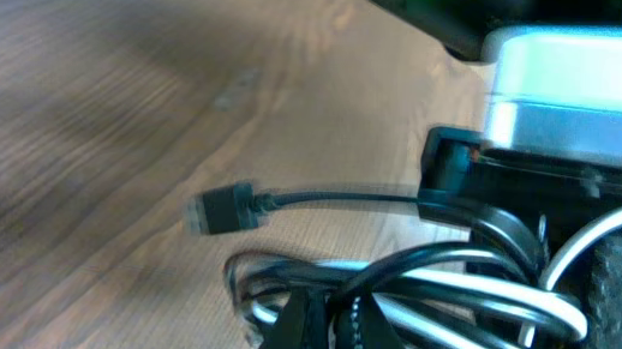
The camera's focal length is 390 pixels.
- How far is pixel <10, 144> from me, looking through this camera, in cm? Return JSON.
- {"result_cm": 25.8}
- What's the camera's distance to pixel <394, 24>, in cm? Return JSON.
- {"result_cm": 69.8}
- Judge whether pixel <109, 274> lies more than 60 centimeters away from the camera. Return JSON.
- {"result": false}
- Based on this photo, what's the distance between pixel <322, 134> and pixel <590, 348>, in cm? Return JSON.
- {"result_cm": 35.1}
